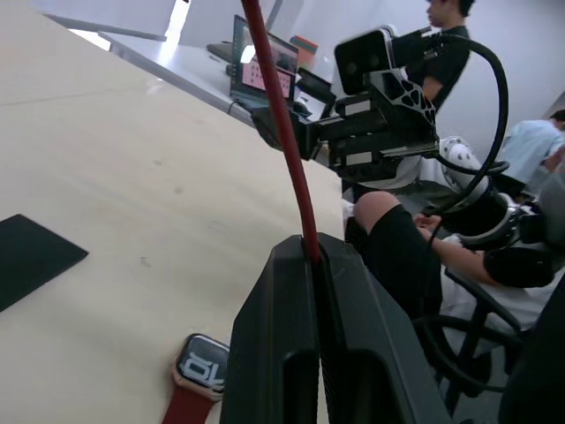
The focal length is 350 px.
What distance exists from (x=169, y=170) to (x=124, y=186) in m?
0.08

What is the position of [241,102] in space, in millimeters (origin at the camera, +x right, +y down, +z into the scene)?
(-122, -331, 1046)

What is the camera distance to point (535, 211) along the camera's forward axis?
0.37 meters

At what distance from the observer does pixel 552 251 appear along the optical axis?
1.208 feet

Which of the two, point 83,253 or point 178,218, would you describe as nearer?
point 83,253

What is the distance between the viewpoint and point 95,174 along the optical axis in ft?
1.12

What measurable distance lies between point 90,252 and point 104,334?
7.4 centimetres

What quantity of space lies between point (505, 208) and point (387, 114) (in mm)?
218

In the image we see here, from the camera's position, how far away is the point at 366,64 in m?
0.25

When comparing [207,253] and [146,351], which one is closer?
[146,351]

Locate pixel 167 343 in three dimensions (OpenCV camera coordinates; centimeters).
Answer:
(-7.4, 8.5, 22.4)

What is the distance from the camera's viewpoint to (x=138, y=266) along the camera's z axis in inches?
10.52

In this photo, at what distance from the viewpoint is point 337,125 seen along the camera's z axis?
10.13 inches

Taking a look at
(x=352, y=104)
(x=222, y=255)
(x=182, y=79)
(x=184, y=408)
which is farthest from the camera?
(x=182, y=79)

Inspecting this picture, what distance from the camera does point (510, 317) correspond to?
79.5cm

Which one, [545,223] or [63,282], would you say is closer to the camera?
[63,282]

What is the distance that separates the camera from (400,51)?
0.788 ft

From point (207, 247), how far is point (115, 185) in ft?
0.38

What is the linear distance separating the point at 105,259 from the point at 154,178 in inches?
5.86

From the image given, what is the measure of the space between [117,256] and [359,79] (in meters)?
0.23

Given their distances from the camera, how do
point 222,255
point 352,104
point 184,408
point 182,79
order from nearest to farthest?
1. point 184,408
2. point 352,104
3. point 222,255
4. point 182,79

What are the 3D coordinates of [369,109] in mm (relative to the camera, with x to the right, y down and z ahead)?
(61, -72, 241)

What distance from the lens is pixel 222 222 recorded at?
14.86 inches
